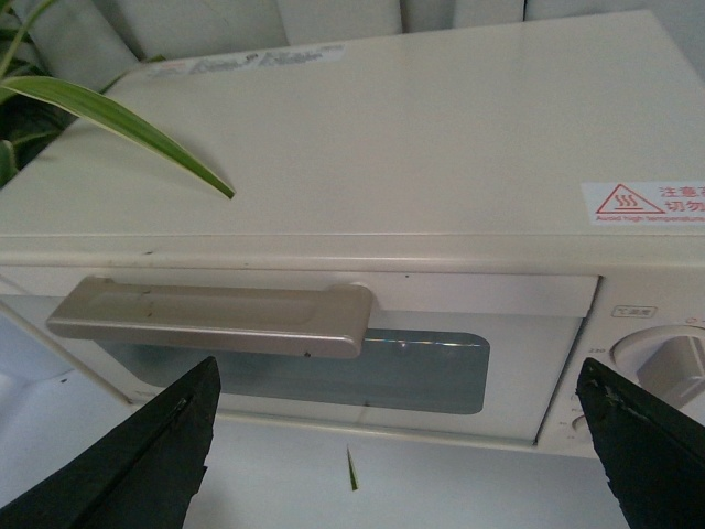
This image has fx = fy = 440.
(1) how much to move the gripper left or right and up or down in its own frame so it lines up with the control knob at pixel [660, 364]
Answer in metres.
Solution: You'd move 0.106 metres to the right and 0.042 metres down.
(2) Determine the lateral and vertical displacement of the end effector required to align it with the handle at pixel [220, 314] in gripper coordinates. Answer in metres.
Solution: The alignment correction needed for the handle at pixel [220, 314] in gripper coordinates is 0.058 metres to the left and 0.028 metres down.
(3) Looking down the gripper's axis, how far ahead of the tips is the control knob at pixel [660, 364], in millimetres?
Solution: Looks like 47 millimetres.
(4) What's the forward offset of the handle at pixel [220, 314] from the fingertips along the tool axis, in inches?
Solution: Approximately 2.3 inches.
